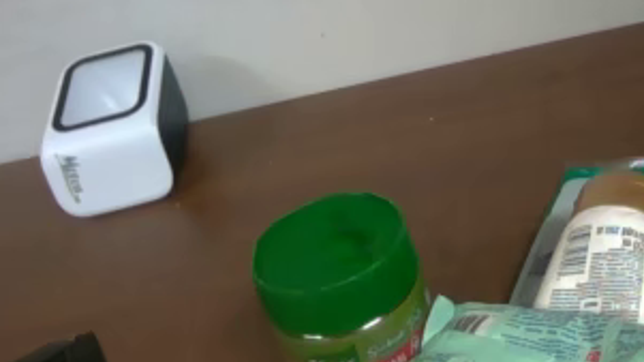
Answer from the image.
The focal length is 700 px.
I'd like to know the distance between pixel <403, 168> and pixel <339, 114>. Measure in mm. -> Around 124 mm, point to point.
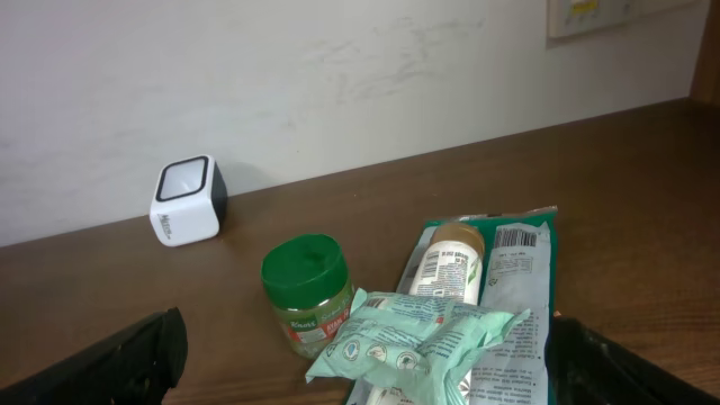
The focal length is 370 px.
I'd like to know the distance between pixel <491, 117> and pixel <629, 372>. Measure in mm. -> Around 589 mm, point to point.
